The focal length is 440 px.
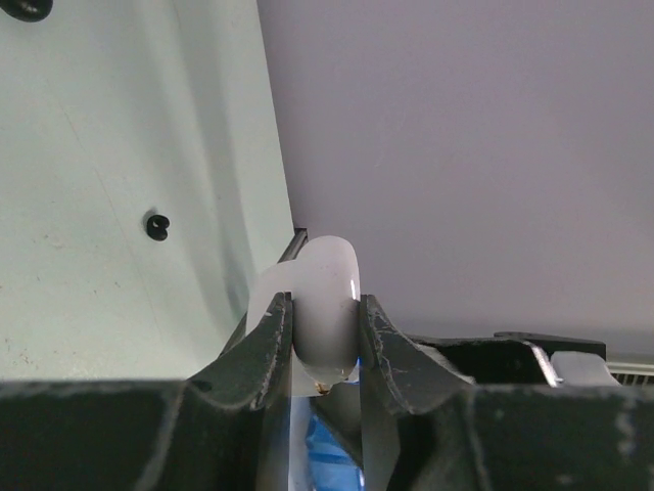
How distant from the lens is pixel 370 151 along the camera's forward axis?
0.82m

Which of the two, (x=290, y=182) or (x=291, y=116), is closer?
(x=291, y=116)

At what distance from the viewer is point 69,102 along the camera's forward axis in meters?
0.34

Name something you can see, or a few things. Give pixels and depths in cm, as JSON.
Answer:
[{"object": "white pebble-like charging case", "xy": [329, 281], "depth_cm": 14.3}, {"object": "table", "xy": [157, 226], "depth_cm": 43.8}]

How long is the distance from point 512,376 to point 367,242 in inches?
28.26

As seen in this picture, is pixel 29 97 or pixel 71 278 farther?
pixel 71 278

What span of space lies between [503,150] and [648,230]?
30.2 cm

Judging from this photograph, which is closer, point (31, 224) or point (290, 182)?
point (31, 224)

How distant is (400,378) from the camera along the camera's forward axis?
3.09 inches

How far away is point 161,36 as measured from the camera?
45.1cm

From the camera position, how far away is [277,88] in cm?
80.0

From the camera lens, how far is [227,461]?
2.15 inches

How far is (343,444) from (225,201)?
1.485 ft

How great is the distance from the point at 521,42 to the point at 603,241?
393 mm

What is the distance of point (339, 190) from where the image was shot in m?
0.87

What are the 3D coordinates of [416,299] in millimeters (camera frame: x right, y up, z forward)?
(195, -116, 953)

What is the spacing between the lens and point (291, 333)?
125 millimetres

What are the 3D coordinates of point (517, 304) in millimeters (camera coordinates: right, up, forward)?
(396, -122, 902)
